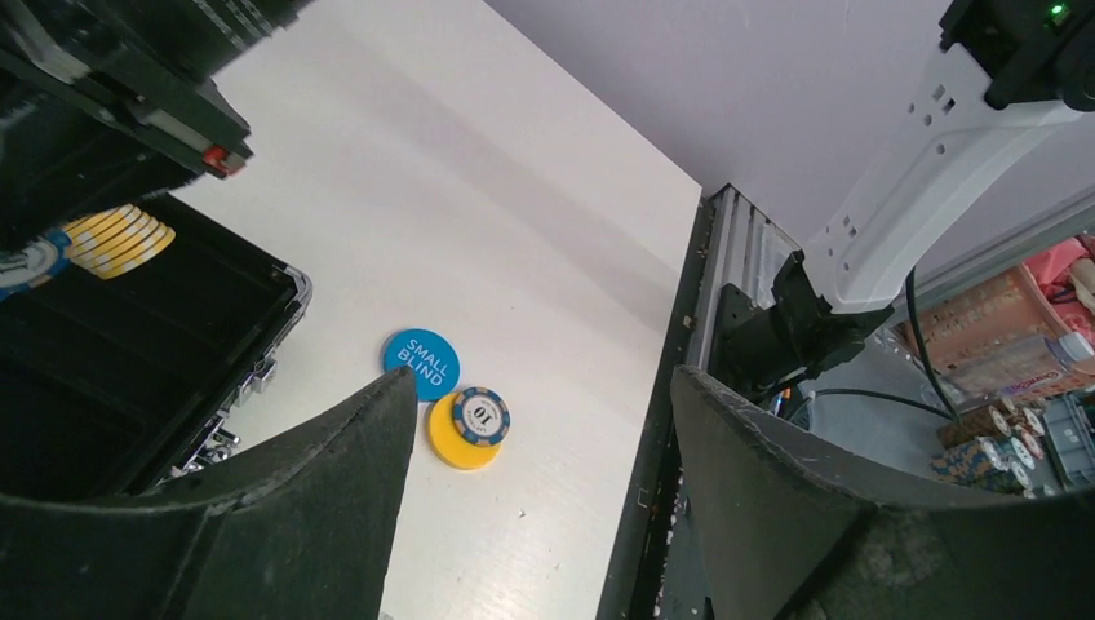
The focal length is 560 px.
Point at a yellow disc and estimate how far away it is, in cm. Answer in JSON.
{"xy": [457, 452], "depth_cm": 33.8}
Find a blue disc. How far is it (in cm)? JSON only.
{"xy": [416, 349], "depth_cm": 35.8}
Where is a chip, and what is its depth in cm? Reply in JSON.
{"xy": [480, 412], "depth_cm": 35.7}
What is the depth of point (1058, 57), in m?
0.242
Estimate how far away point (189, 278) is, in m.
0.282
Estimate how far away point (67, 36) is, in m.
0.127
